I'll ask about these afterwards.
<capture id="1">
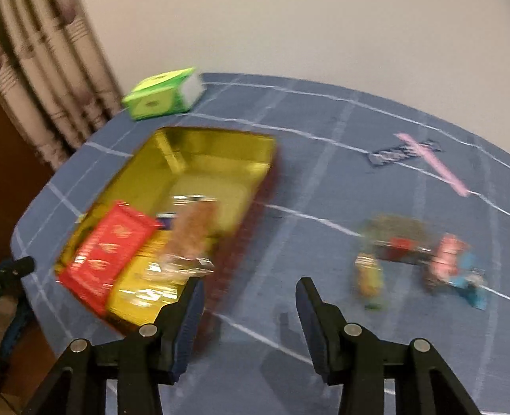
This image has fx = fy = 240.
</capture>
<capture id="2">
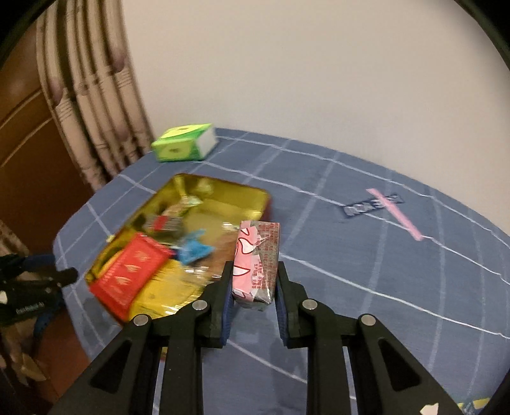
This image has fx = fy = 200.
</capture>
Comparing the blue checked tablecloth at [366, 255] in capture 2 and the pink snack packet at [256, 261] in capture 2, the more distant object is the blue checked tablecloth.
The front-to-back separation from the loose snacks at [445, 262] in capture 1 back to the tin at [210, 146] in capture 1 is 15.0 cm.
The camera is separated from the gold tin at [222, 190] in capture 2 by 30.3 cm.
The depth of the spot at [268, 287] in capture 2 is 9.7 cm.
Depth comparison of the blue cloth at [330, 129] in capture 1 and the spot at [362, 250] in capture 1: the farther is the blue cloth at [330, 129] in capture 1.
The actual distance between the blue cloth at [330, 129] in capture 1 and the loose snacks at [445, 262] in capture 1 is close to 23.7 cm.
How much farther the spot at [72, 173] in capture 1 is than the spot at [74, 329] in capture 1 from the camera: 19.1 cm.
